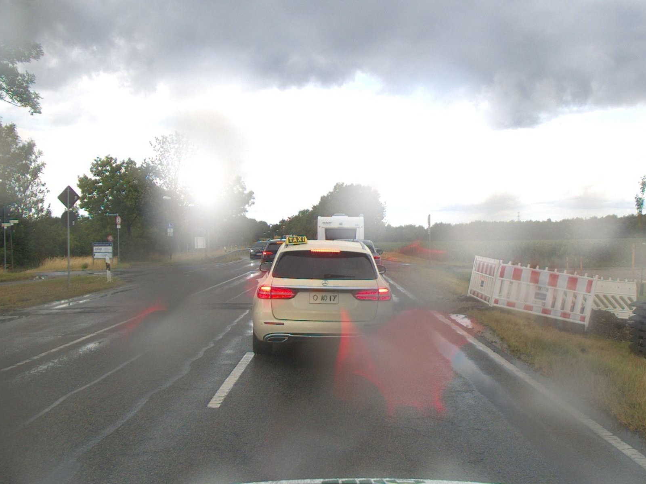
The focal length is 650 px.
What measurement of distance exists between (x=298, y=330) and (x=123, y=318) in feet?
22.0

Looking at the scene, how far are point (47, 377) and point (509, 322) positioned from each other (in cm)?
790

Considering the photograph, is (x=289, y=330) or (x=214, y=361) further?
(x=214, y=361)

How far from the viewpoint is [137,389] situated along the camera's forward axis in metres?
6.79

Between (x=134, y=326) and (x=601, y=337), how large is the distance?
28.4ft

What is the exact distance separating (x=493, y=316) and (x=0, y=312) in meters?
11.3

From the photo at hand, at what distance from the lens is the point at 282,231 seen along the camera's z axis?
760cm

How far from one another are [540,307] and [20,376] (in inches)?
390

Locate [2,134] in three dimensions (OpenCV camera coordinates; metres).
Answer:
(-14.28, -4.55, 29.41)

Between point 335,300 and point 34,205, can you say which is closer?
point 335,300

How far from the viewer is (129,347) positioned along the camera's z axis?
923cm

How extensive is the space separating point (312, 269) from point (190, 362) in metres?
1.88

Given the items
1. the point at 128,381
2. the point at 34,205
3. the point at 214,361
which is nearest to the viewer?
the point at 128,381

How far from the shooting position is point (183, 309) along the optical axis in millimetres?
14792

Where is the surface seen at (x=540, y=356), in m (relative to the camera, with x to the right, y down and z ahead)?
(2.76, 1.39, 8.24)

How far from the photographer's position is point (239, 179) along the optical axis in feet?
260

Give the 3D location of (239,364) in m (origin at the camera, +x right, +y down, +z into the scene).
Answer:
(-1.01, 1.41, 7.91)

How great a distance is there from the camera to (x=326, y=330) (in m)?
7.50

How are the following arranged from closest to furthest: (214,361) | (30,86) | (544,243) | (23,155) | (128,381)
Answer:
1. (128,381)
2. (214,361)
3. (30,86)
4. (23,155)
5. (544,243)

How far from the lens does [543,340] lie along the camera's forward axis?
30.3 ft

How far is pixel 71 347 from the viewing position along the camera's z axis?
383 inches

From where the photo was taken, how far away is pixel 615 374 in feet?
23.0
